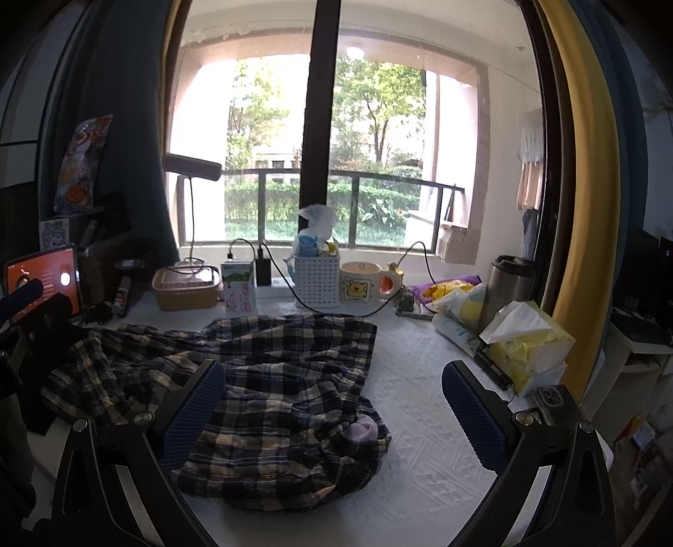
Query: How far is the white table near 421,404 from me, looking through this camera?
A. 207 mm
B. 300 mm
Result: B.
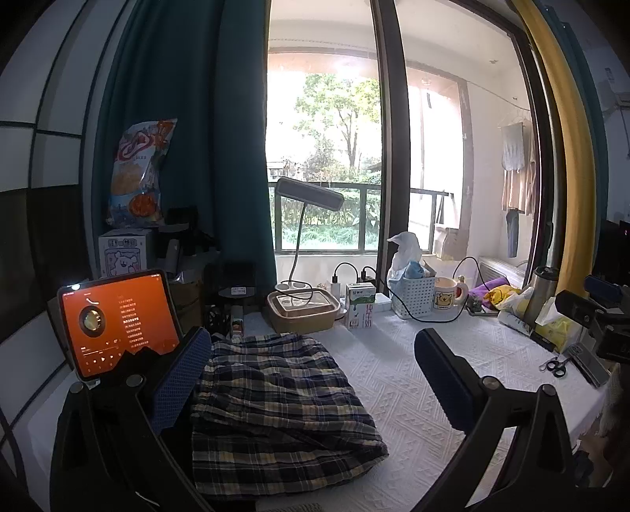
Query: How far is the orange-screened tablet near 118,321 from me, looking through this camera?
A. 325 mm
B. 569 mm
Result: A.
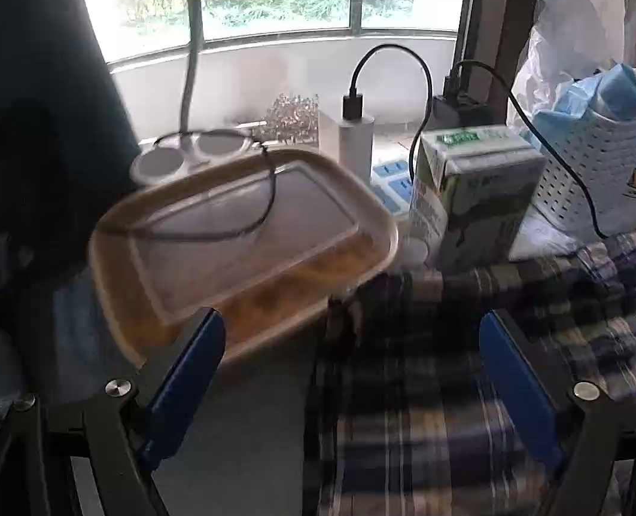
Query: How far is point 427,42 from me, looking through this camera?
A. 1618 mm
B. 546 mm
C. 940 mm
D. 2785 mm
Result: A.
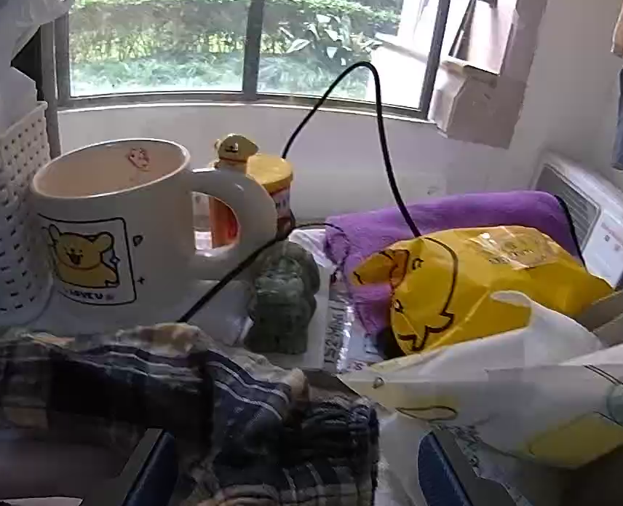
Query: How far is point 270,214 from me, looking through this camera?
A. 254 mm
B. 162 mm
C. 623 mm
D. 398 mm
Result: A.
